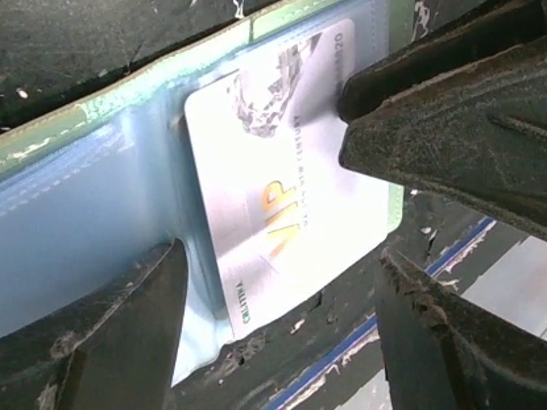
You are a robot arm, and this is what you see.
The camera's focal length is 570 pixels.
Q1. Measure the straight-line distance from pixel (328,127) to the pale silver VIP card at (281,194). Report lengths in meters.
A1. Looks like 0.023 m.

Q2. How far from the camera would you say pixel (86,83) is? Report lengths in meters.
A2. Approximately 0.111 m.

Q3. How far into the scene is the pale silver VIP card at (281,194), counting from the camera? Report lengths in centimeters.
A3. Depth: 16.0 cm.

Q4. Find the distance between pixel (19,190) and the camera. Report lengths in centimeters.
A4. It's 10.9 cm away.

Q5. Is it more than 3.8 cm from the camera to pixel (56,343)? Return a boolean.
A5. True

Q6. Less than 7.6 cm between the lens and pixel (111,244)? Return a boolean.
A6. False

